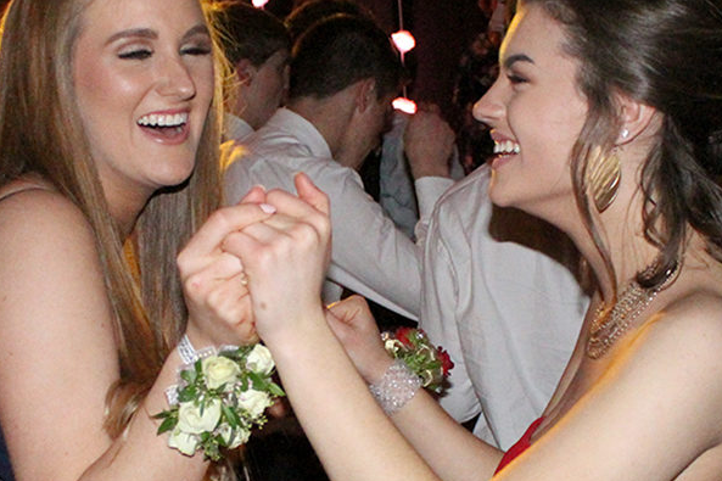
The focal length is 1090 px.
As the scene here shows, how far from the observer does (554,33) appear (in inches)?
65.6

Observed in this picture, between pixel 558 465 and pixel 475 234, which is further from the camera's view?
pixel 475 234

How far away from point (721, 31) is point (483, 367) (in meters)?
1.00

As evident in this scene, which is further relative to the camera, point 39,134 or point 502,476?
point 39,134

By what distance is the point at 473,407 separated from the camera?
269cm

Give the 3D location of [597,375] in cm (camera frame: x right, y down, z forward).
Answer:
(38, 22, 173)

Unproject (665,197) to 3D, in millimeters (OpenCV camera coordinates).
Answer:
(457, -64, 1625)

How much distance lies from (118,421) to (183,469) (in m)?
0.13

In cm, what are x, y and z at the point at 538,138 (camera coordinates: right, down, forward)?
(27, -15, 163)

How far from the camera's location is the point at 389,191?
4.98m

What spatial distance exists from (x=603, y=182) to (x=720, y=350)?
1.18 ft

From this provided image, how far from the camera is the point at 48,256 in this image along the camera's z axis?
1455 millimetres

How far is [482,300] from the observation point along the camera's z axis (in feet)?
7.83

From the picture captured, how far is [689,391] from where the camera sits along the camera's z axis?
133cm

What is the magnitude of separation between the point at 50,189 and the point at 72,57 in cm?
25

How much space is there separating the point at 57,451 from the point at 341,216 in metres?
2.09

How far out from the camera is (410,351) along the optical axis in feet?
6.31

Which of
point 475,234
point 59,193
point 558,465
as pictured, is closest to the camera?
point 558,465

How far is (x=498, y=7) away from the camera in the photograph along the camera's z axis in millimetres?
2850

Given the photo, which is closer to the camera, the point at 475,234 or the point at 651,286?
the point at 651,286

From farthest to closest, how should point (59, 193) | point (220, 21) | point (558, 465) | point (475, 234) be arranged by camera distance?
point (220, 21)
point (475, 234)
point (59, 193)
point (558, 465)

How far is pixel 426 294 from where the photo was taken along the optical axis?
8.20 ft

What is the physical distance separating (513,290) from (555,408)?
0.56 meters
